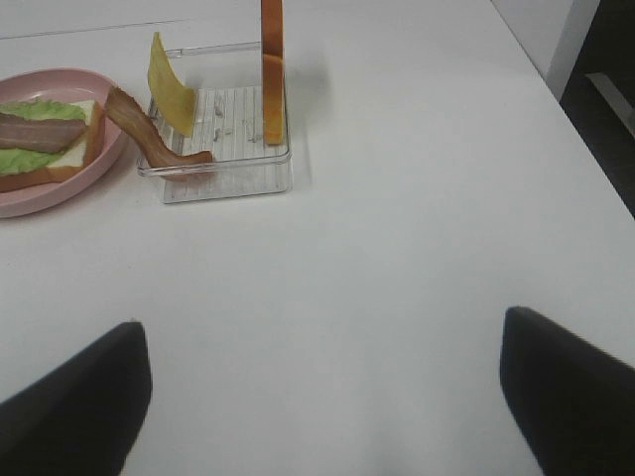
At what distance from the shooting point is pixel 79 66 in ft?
2.02

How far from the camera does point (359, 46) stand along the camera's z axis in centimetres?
61.3

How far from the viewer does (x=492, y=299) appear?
0.38 metres

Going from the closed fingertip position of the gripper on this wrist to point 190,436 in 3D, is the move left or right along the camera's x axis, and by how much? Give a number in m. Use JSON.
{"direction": "left", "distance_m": 0.083}

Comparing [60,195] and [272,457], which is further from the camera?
[60,195]

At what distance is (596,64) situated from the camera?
67.74 inches

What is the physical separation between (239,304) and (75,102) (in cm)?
31.1

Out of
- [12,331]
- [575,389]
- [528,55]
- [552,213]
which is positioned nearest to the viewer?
[575,389]

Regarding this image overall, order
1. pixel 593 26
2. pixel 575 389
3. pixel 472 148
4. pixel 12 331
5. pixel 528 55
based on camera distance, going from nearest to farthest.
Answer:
pixel 575 389, pixel 12 331, pixel 472 148, pixel 593 26, pixel 528 55

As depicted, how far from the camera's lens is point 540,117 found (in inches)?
20.13

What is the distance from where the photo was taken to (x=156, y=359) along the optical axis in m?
0.36

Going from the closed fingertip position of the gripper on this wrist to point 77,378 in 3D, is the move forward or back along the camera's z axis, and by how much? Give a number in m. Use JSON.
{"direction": "back", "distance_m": 0.030}

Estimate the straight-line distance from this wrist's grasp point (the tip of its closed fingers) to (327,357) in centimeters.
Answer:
24.6

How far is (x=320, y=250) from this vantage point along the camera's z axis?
16.49 inches

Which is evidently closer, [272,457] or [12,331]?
[272,457]

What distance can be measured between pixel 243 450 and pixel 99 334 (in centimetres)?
14.5

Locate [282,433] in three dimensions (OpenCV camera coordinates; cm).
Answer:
(-2.3, 13.9, 32.5)

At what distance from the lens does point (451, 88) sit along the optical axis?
0.55 meters

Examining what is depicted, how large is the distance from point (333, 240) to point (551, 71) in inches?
13.56

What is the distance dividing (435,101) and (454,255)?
0.20 metres

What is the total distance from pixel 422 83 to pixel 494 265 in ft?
0.81

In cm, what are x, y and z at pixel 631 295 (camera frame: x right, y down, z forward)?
(23.6, 5.7, 37.7)

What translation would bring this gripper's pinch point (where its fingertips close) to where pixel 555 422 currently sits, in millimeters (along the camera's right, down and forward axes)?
(46, 8, -23)

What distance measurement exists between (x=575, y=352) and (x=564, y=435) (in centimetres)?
1.6

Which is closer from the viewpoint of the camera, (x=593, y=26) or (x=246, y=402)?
(x=246, y=402)

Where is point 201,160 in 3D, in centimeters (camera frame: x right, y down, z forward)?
(-11.1, -5.7, 47.8)

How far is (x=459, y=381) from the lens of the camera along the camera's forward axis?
34.1cm
